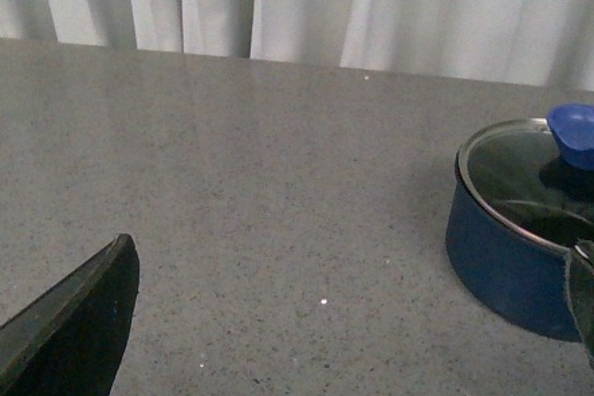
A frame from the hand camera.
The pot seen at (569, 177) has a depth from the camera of 15.4 inches.
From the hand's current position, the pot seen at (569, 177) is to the right.
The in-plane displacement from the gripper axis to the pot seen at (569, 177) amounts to 7.5 inches to the right and 5.8 inches down.
